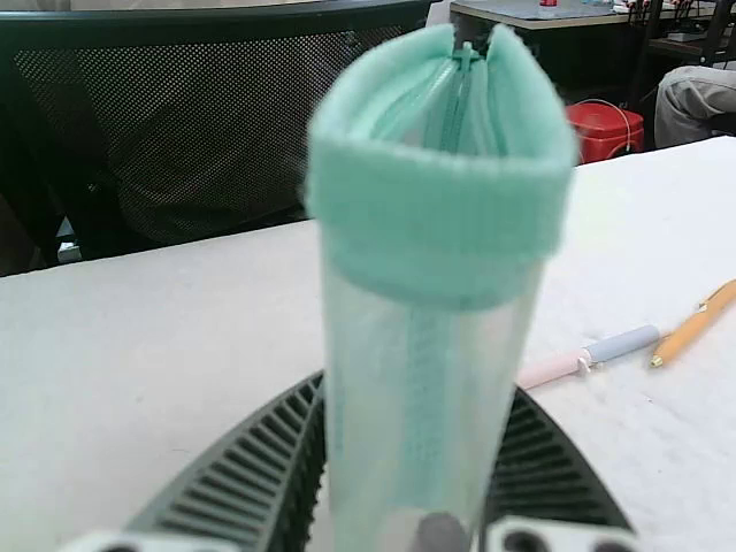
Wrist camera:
Say whether the spot at pixel x=577, y=368 sits closer to the lens than the spot at pixel x=212, y=273 does.
Answer: Yes.
Is the orange pencil at x=696, y=323 less than 20 cm out from the lens?
Answer: No.
whats closer to the camera the spot at pixel x=339, y=31 or the spot at pixel x=675, y=362
Answer: spot at pixel x=675, y=362
Along the camera's depth axis, how much farther is the spot at pixel x=216, y=125 than the spot at pixel x=534, y=497 in centimetres? No need to be exact. Leave out the unit.
Answer: 49
Say the depth of the spot at pixel x=204, y=357. Measure in centimetres. No need to be exact. Leave out the unit.
Answer: 35
Work out how far the spot at pixel x=339, y=31 is from the orange pencil at x=696, y=323. Measure in centimetres. No need to be exact. Leave out the unit.
Answer: 43
How far are the spot at pixel x=216, y=125 and the spot at pixel x=675, y=362 from each other in centimetres? No need to be exact. Leave out the unit.
Answer: 49
